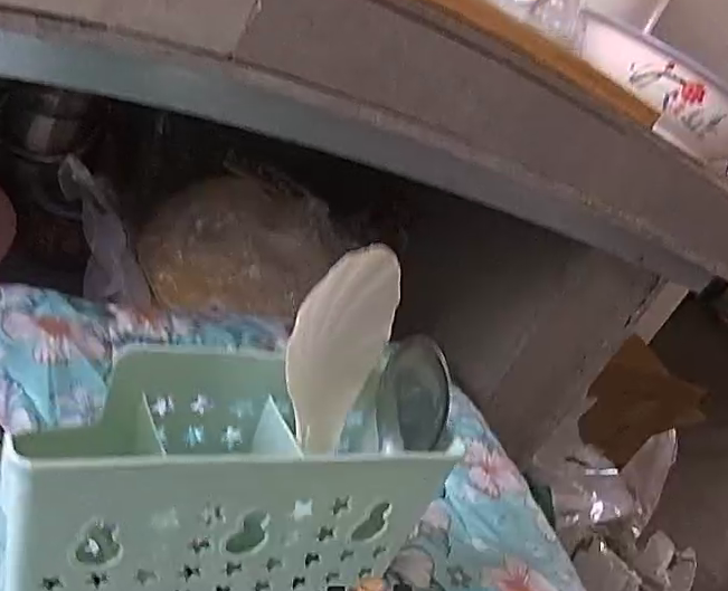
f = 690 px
Q: What distance is the point at 712,91 from the camera at, in centimetres?
A: Close to 51 cm.
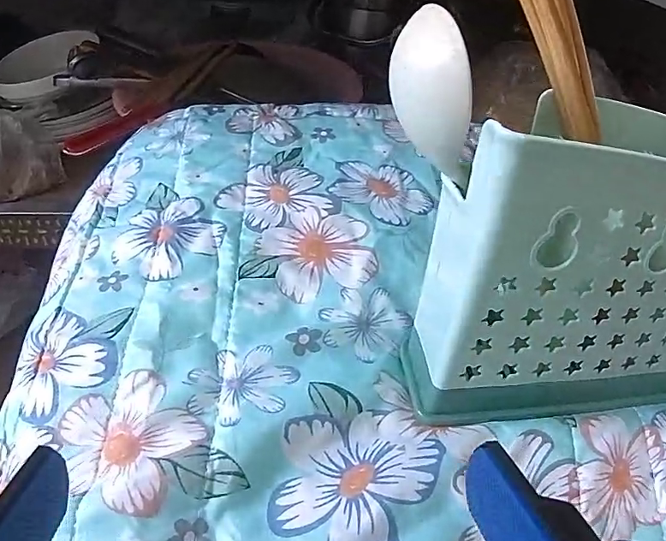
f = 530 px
Q: What distance is the green utensil holder at pixel 600,270 from the camera at, in centimetres?
A: Close to 19 cm.
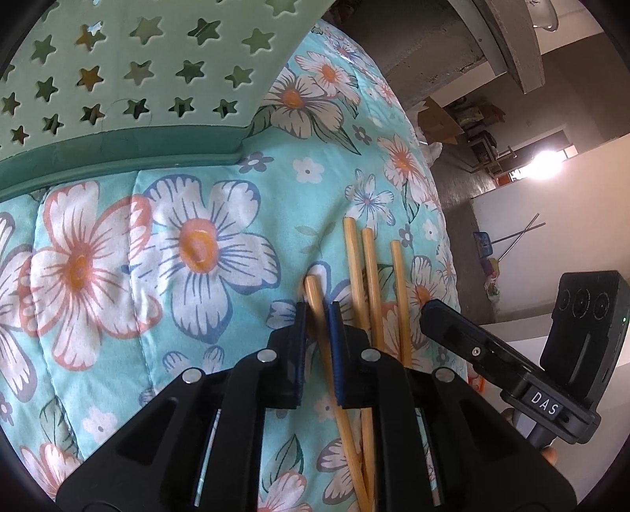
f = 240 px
Q: What distance is the floral quilt at pixel 118,256 from the camera at, in centimetres?
A: Close to 7 cm.
